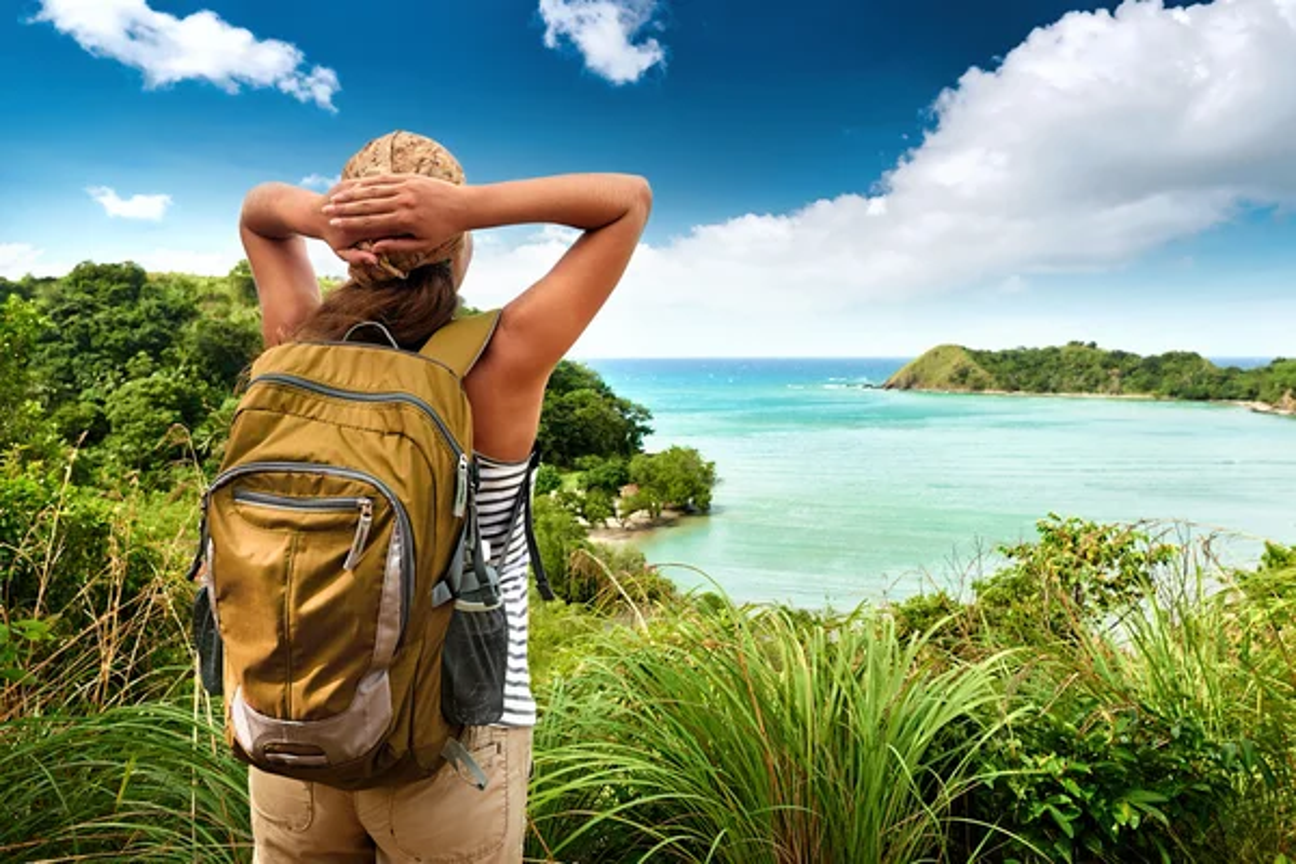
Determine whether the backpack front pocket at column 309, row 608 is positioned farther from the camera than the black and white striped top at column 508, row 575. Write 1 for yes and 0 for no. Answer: 0
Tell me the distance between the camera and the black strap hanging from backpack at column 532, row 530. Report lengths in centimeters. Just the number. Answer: 116
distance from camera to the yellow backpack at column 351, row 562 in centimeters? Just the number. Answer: 98
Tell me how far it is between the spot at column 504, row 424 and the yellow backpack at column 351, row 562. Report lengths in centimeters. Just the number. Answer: 24
